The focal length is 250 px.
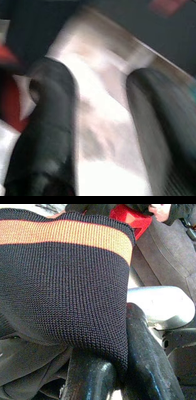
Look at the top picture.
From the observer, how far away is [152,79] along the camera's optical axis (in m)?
0.078

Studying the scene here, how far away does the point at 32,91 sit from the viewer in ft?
0.260

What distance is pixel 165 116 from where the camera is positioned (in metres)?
0.073

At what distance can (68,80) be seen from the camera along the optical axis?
7.9 centimetres

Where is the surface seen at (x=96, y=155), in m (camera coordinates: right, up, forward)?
(-0.007, -0.222, 1.007)

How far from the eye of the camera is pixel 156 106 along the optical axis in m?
0.077

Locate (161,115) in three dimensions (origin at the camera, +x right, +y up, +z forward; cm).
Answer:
(1.8, -0.5, 7.5)

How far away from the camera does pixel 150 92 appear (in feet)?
0.259

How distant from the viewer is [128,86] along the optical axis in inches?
3.91

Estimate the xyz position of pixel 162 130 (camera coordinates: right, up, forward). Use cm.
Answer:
(1.8, -0.9, 7.5)

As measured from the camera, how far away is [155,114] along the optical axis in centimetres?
7.8

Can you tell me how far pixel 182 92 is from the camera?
0.072m
